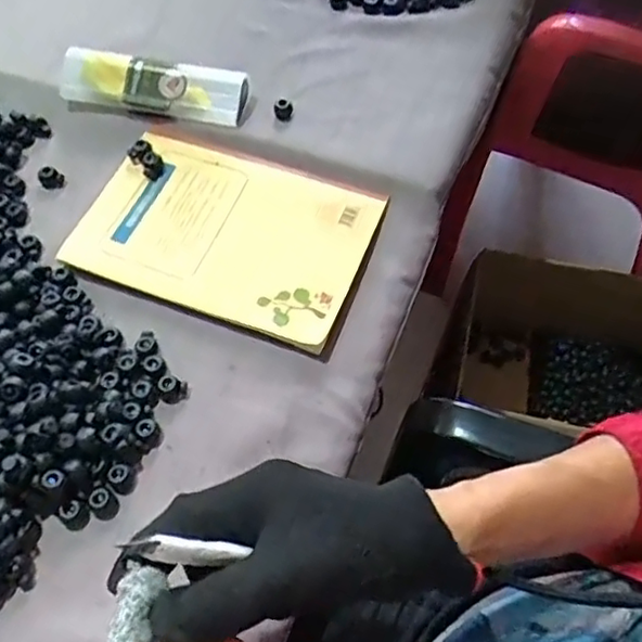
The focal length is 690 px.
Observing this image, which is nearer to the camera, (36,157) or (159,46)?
(36,157)

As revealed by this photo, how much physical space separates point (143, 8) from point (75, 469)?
44.9 cm

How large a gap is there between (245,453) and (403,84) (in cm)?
34.0

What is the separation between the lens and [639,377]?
1.008m

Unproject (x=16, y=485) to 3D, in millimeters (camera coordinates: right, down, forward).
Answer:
(-177, 95, 398)

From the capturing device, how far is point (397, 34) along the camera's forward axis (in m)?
0.610

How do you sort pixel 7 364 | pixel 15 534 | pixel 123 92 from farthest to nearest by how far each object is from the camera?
pixel 123 92 → pixel 7 364 → pixel 15 534

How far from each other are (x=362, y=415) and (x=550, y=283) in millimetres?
587

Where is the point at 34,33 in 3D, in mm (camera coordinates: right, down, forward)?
(-271, -272, 647)

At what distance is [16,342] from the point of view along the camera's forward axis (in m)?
0.450

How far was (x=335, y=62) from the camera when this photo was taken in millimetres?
591

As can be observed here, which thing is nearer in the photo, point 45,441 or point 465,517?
point 465,517

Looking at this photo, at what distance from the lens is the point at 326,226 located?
51.4cm

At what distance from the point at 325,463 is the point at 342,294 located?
119 mm

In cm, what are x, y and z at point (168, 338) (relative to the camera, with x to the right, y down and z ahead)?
(-10.6, 1.2, 47.6)

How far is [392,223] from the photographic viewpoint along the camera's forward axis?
0.518 m

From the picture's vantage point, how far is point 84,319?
1.551 feet

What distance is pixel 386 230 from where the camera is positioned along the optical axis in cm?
51.5

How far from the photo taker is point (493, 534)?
30.5 centimetres

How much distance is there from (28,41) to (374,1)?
32.6cm

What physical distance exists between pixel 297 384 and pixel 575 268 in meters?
0.593

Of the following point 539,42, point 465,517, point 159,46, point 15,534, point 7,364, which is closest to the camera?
point 465,517

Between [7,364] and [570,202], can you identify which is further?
[570,202]
